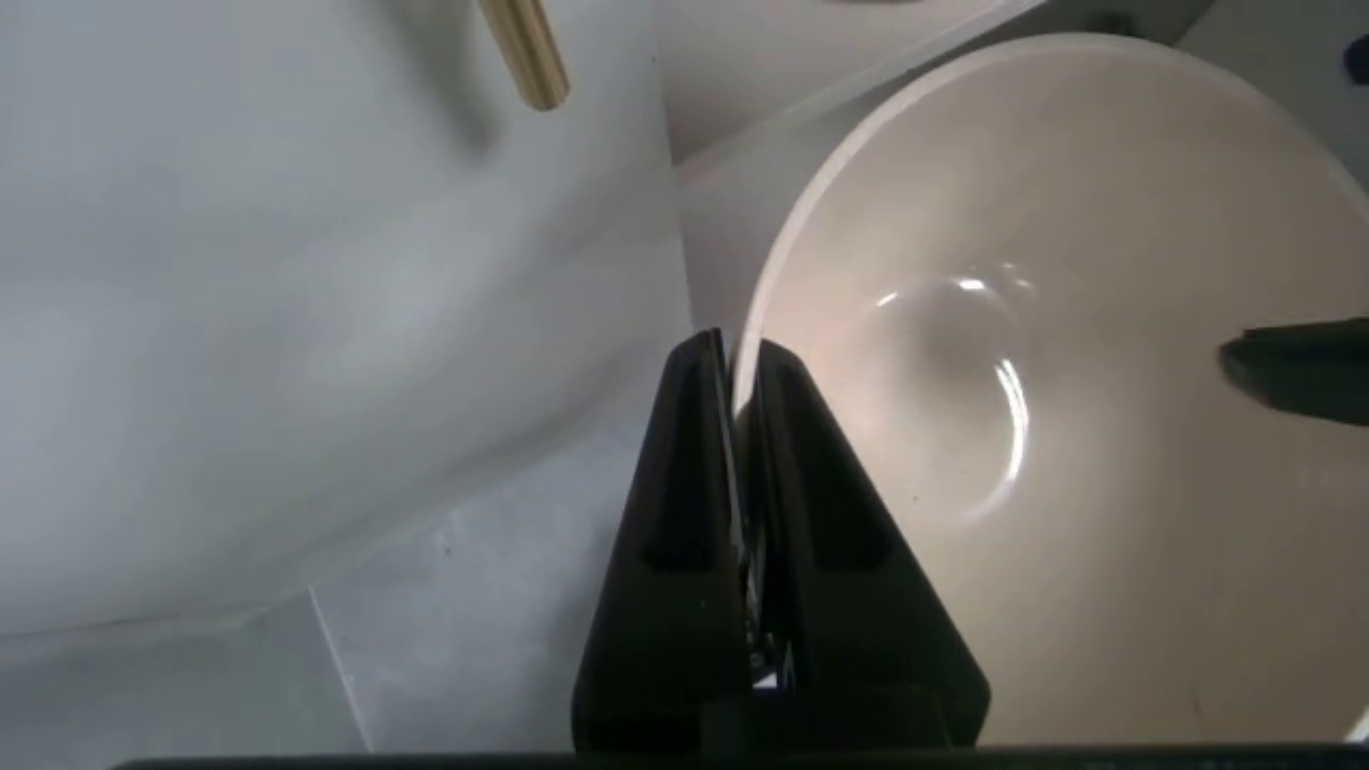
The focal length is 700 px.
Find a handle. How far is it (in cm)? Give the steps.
Pixel: (529, 39)
Edge pixels: (505, 60), (553, 38)
Span in pixels = sqrt((553 - 505)**2 + (60 - 38)**2) = 53 px
Physical span ~ 1.1 cm
Depth = focal length * physical span / span in pixels = 700 * 1.1 / 53 = 14.5 cm
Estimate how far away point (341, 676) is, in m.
0.646
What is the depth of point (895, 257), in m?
0.161
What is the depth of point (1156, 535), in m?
0.160
